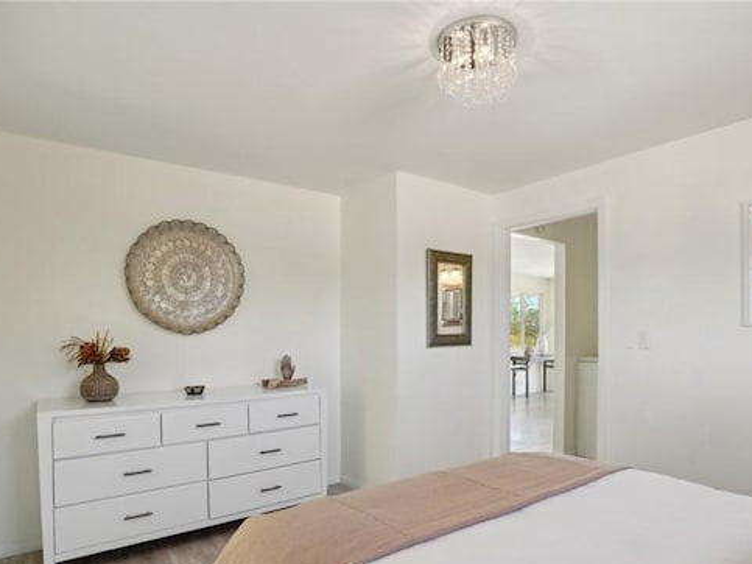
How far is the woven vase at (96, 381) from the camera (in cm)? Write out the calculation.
Edges: (79, 385), (119, 385)
Physical span ≈ 22.0 cm
Span in the image = 119 − 79 = 40 px
Focal length ≈ 480 px
Distance from the camera = focal length × physical span / span in the image = 480 × 22.0 / 40 = 264.0 cm
